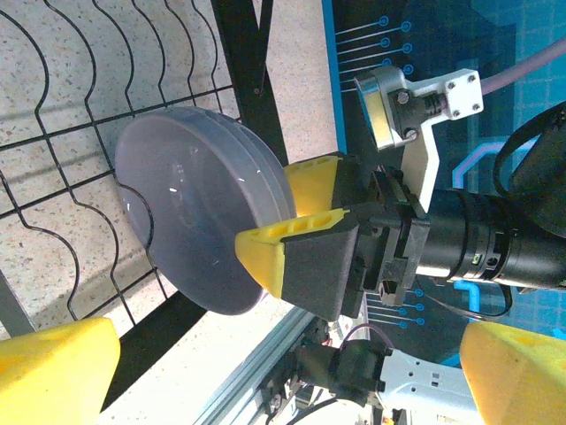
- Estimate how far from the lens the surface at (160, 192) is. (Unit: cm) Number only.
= 28.9
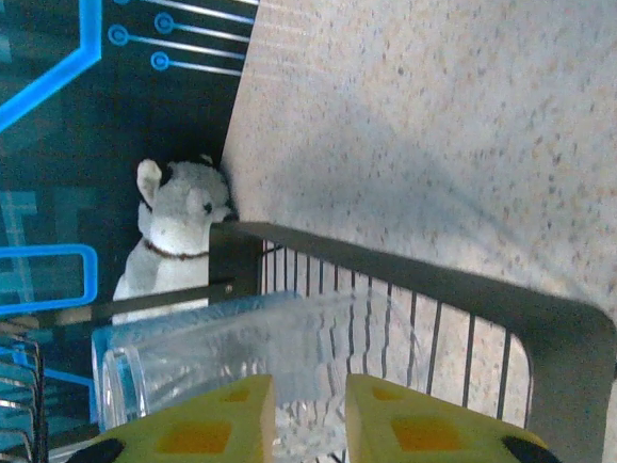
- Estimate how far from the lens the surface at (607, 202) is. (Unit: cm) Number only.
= 15.7
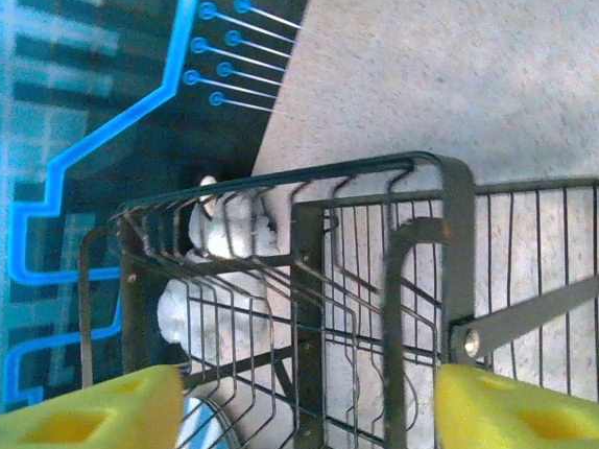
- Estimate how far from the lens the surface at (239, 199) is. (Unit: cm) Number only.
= 52.2
